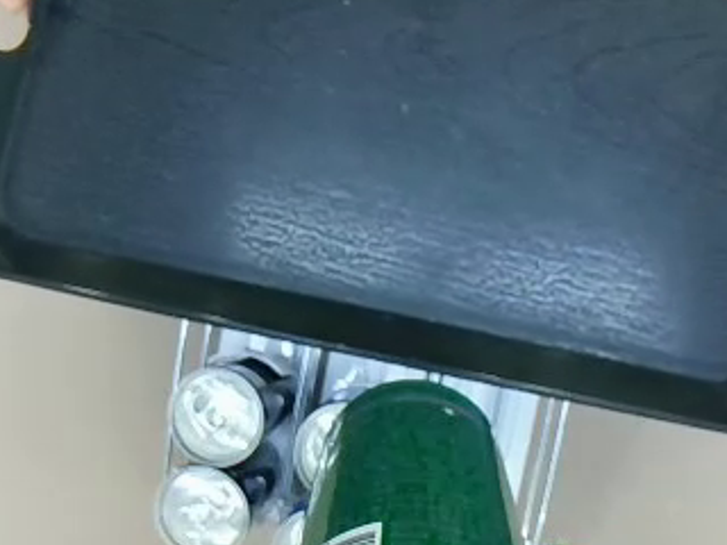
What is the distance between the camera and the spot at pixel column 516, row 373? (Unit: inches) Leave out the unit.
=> 13.0
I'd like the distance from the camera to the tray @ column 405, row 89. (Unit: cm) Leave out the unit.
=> 34.9
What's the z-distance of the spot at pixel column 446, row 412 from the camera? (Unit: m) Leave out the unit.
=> 0.214
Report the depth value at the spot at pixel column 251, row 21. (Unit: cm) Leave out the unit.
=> 35.6
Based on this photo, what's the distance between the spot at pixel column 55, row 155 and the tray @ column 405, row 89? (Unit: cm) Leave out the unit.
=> 16.3
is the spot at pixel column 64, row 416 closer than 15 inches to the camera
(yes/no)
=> No.
